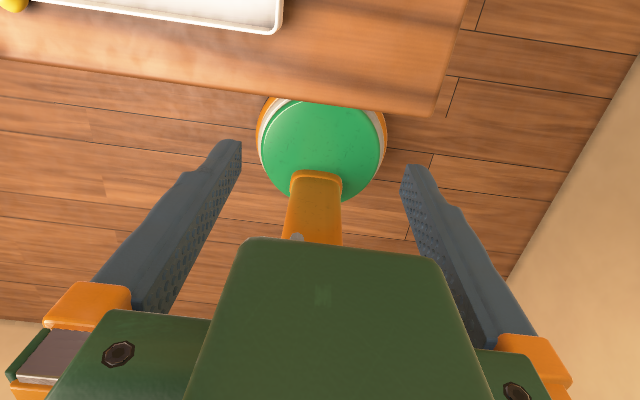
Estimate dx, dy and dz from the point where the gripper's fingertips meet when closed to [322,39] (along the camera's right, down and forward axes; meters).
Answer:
(0.001, -0.140, 0.158)

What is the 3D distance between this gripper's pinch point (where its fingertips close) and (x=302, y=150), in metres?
0.812

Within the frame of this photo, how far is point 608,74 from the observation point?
1.025 meters

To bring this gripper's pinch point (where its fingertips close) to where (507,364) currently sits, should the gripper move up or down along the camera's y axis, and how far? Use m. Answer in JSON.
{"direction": "down", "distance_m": 0.047}

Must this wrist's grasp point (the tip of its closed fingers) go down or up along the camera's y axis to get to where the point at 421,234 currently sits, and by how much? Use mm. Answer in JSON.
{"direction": "down", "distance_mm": 30}

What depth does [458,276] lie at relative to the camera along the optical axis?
0.322ft

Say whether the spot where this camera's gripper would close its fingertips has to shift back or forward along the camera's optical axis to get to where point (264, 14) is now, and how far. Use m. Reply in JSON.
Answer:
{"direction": "forward", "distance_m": 0.145}

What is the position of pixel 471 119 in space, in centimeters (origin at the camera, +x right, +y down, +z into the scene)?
(50.3, -26.7, 110.9)

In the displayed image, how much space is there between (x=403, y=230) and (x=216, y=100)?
0.854 m

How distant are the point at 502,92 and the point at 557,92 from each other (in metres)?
0.171

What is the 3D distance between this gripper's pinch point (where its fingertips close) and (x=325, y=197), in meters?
0.718

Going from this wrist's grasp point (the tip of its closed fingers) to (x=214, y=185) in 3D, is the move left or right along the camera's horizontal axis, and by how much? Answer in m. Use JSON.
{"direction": "left", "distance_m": 0.041}

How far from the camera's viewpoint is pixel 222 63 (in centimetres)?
34.0

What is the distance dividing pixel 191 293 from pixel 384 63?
1.527 m

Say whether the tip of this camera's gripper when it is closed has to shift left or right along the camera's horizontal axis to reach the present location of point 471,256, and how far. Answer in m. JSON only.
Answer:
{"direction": "right", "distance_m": 0.046}

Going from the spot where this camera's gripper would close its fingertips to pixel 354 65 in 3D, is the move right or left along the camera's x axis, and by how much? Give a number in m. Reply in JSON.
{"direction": "right", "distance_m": 0.033}

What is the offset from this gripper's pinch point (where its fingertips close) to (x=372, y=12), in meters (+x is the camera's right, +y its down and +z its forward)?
(0.048, -0.159, 0.145)

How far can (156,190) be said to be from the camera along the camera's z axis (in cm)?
128.7

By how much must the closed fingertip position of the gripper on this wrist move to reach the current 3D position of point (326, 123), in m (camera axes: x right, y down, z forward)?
(0.016, -0.195, 0.757)

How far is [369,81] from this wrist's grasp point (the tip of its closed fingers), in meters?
0.212
